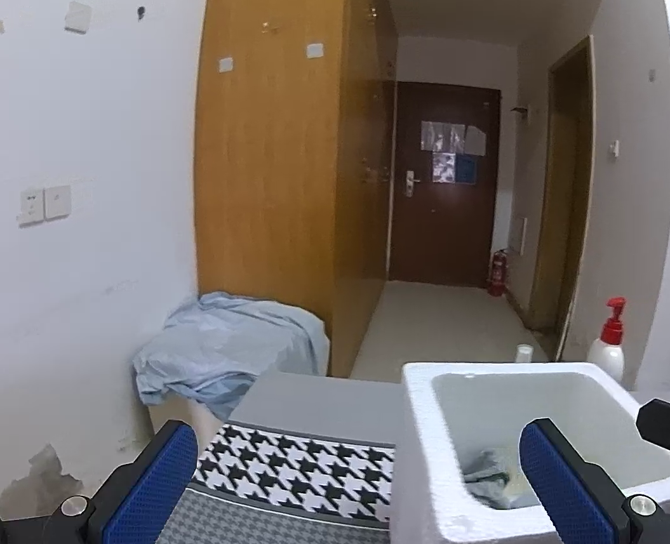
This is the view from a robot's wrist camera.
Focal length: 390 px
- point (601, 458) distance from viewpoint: 230 millimeters
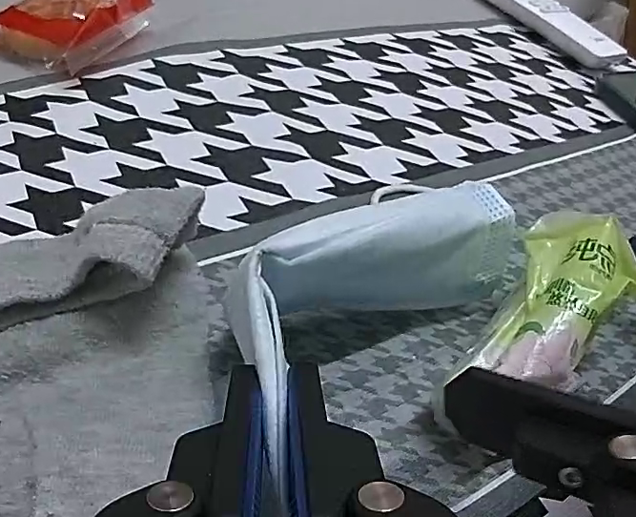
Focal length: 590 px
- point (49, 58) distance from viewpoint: 243 millimeters
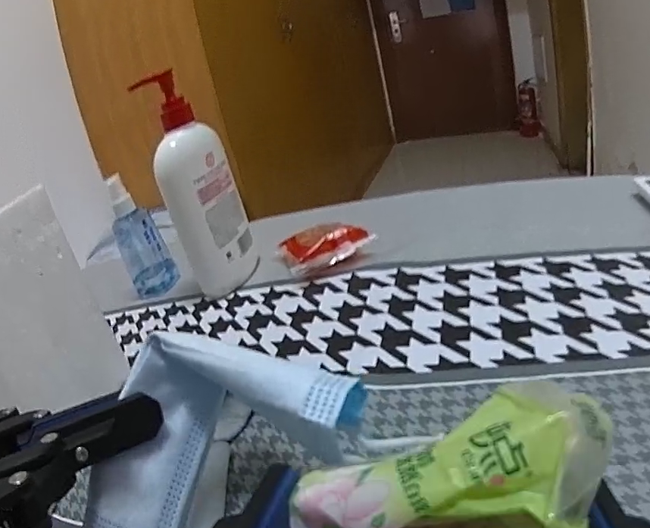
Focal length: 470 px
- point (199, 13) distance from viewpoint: 1296 millimeters
